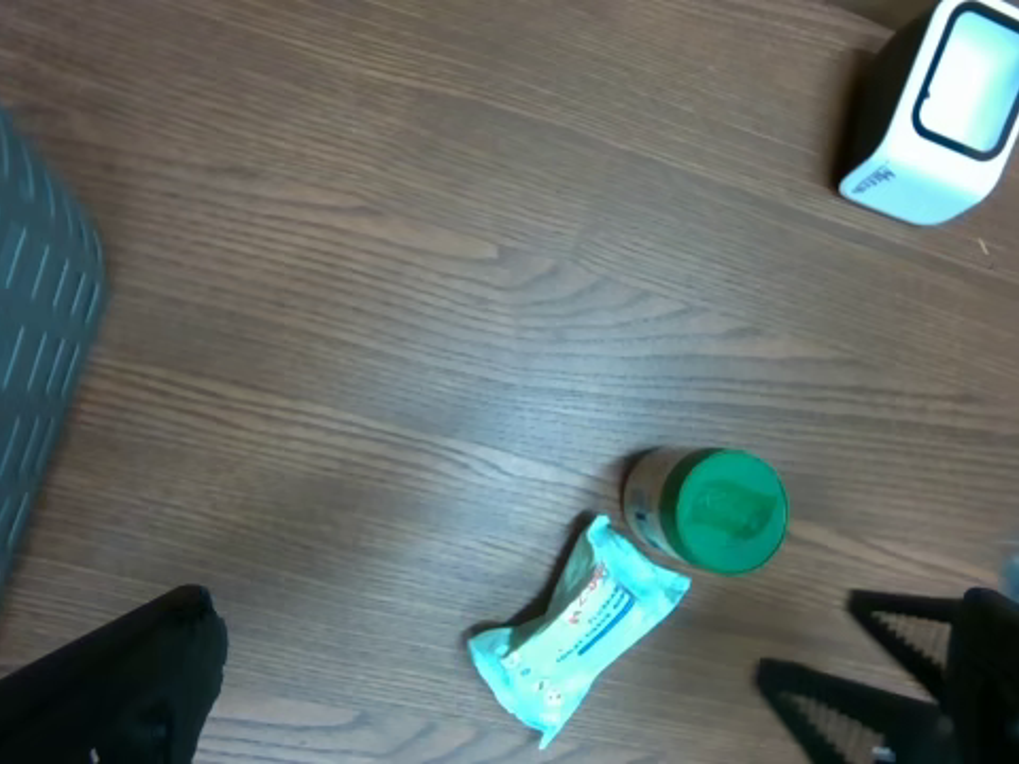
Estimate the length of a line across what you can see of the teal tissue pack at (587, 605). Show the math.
Physical size ~ 11.5 cm
Opposite edges: (500, 700), (637, 552)
Apparent size = sqrt((637 - 500)**2 + (700 - 552)**2) = 202 px
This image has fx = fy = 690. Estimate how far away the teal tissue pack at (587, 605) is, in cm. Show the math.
Distance from the camera = focal length * physical size / apparent size = 690 * 11.5 / 202 = 39.3 cm
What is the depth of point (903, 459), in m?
0.490
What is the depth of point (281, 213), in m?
0.401
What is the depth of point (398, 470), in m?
0.406
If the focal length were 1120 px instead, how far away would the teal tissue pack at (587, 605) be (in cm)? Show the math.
Distance from the camera = focal length * physical size / apparent size = 1120 * 11.5 / 202 = 63.8 cm
